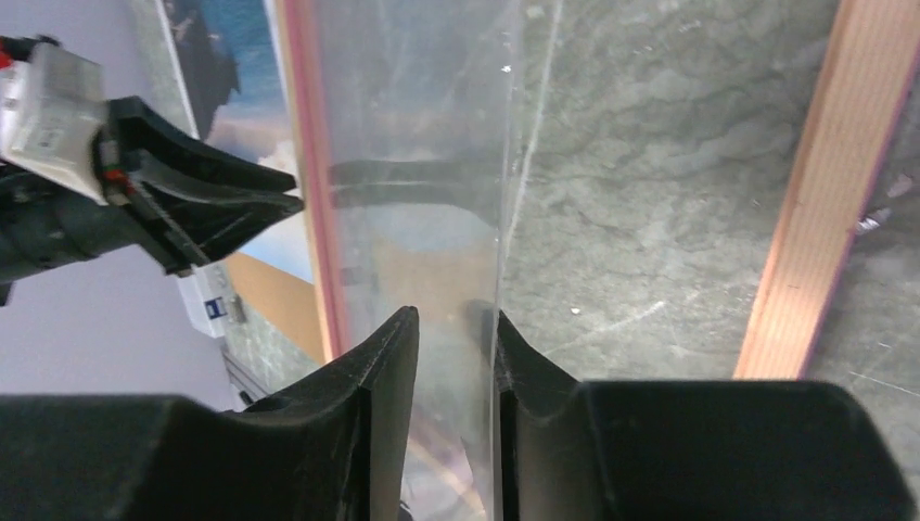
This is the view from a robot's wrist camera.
side shift to align with the brown backing board near x=870, y=60 (cm; positive means left):
-11.5
fingers to the brown backing board near x=870, y=60 forward along the gripper's pointing direction (cm):
4.2
